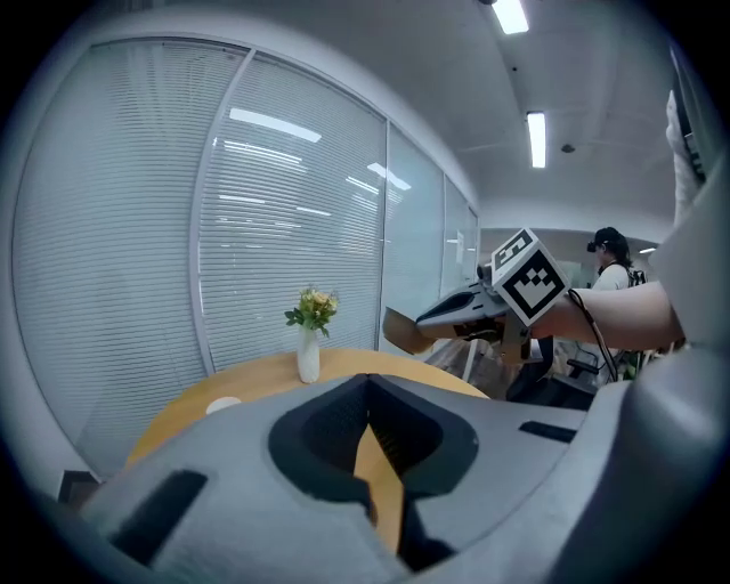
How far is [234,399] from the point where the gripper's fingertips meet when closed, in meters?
0.404

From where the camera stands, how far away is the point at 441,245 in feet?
6.134

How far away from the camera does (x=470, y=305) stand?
0.644ft

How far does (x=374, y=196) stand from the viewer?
1.097 m

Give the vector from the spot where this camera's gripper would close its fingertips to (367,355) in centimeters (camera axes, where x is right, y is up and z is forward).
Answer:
(1.0, -23.8, 63.4)

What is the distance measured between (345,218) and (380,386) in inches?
39.78

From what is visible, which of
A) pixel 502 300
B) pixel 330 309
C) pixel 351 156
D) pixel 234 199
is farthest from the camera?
pixel 351 156

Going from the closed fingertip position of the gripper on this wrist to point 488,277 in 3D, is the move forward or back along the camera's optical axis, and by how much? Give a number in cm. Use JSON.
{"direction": "forward", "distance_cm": 8.1}

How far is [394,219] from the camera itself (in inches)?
49.26

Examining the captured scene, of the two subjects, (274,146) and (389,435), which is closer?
(389,435)

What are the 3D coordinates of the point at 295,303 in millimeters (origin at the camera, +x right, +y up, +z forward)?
(-349, -70, 849)

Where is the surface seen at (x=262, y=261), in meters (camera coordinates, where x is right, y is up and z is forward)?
(-0.460, 0.131, 0.714)

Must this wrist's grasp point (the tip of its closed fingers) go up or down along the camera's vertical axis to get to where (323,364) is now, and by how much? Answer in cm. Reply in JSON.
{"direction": "down", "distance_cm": 24.4}

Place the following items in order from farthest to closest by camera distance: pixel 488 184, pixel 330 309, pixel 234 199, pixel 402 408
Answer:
1. pixel 488 184
2. pixel 234 199
3. pixel 330 309
4. pixel 402 408

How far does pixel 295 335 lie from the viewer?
0.870 m

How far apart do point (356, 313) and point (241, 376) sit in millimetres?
761

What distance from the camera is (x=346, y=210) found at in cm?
96.8

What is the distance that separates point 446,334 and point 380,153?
54.16 inches

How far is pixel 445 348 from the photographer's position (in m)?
2.374

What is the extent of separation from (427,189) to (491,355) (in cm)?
230.2

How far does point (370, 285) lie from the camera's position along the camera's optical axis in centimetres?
118.5

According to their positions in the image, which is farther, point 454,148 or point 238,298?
point 454,148

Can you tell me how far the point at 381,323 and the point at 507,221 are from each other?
11.347 feet

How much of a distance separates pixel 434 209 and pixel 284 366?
1.896 metres

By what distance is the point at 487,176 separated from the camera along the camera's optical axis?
2744mm

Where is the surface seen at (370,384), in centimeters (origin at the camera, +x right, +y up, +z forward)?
(0.4, -5.9, 9.9)

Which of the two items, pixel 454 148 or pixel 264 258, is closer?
pixel 264 258
